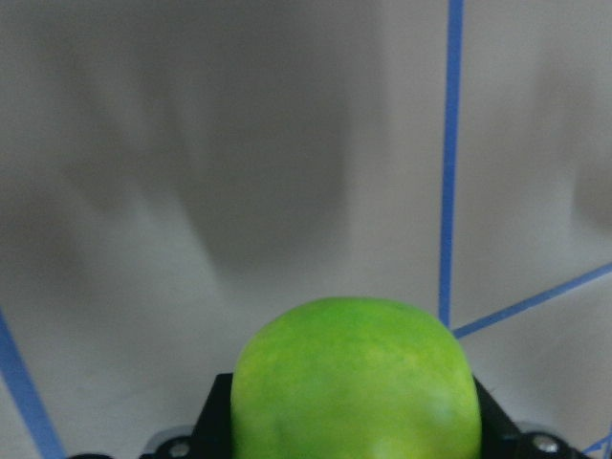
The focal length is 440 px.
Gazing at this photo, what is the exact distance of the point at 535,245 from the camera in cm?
33.5

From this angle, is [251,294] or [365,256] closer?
[251,294]

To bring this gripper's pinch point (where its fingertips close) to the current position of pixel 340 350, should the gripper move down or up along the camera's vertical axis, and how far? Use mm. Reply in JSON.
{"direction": "up", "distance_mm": 23}

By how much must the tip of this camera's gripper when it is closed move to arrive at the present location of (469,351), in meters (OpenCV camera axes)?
(0.113, 0.037, 0.188)

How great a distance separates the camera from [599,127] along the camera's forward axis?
0.319 metres

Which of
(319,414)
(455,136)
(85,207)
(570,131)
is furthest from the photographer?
(570,131)

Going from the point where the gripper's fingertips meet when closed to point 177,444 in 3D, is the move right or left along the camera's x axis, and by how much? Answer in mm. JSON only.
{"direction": "left", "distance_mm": 44}

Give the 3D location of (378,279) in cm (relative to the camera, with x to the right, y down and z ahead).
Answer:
(4.4, 3.1, 28.1)

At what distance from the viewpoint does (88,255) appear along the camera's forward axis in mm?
201

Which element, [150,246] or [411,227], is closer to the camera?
[150,246]

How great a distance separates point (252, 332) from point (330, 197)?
89 mm

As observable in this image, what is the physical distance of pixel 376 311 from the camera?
0.138 metres

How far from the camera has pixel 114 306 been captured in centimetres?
21.5

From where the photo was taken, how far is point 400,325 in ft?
0.438

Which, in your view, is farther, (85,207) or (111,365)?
(111,365)

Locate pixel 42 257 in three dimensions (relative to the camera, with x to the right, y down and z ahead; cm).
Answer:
(-11.6, 1.2, 19.3)

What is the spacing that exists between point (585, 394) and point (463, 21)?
0.415m

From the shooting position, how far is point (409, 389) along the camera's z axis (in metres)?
0.121

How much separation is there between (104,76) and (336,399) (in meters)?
0.152

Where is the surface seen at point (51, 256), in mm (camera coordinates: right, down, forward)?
(-113, 11, 195)

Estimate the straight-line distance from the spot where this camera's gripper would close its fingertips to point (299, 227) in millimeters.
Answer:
104

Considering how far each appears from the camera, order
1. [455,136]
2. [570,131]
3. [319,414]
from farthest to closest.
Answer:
[570,131]
[455,136]
[319,414]

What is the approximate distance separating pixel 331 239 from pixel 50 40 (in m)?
0.161

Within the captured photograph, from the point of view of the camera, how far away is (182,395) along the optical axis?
0.819 ft

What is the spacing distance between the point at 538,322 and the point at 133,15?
36.8 centimetres

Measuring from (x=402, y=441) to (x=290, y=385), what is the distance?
0.108 ft

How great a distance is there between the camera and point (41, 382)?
0.213 m
